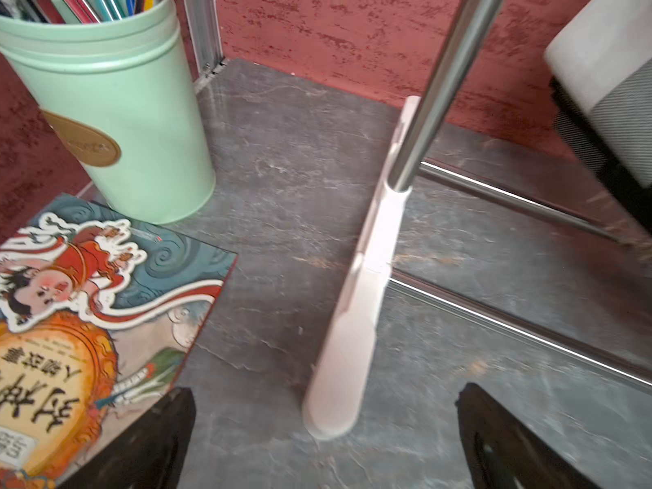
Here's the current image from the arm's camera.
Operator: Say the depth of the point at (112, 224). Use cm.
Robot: 24.9
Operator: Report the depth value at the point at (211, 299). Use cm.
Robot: 23.2
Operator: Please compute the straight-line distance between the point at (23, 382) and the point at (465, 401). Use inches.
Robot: 10.5
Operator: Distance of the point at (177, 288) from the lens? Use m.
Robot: 0.232
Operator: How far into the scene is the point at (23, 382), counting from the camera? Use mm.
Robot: 182
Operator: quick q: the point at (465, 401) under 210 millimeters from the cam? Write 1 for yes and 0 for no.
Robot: 1
